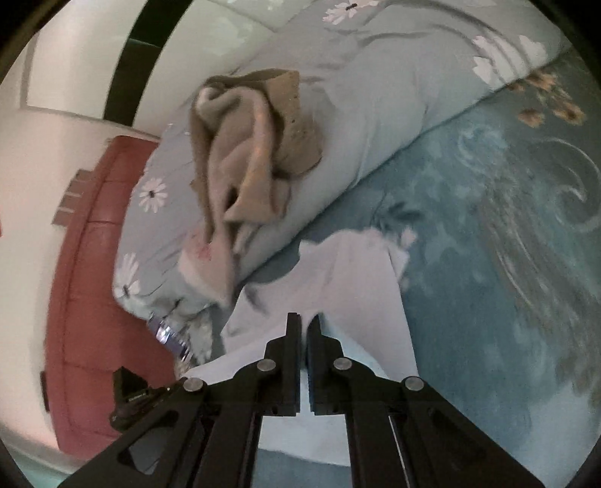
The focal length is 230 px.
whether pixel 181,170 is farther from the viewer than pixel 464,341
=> yes
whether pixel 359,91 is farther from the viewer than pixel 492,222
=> yes
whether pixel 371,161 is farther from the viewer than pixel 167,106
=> no
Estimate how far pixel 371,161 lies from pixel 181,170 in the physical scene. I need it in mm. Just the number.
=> 736
